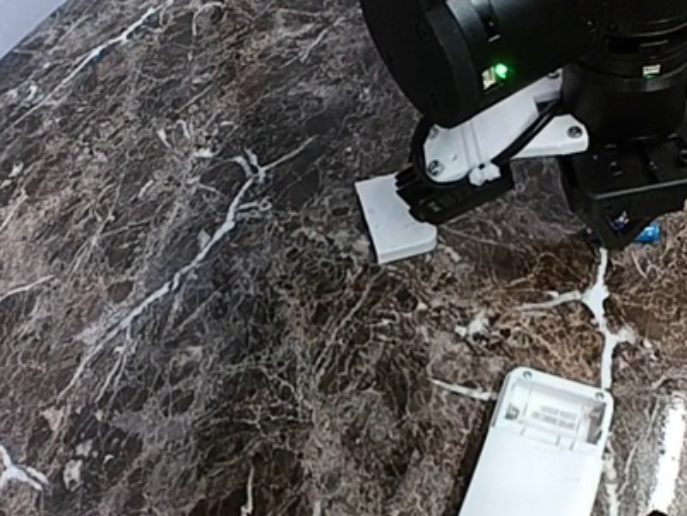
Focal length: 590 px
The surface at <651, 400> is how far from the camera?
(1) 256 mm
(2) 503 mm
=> (1) 256 mm
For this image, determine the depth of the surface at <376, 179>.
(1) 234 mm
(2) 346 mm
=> (2) 346 mm
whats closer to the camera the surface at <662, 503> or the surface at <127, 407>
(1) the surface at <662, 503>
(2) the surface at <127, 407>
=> (1) the surface at <662, 503>
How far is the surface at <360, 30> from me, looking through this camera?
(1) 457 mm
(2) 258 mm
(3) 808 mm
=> (1) 457 mm
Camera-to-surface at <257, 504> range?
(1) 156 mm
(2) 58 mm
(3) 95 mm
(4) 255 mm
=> (4) 255 mm
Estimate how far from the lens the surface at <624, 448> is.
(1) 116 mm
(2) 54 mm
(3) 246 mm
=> (3) 246 mm
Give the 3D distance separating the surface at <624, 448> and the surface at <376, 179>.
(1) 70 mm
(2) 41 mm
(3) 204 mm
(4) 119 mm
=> (3) 204 mm
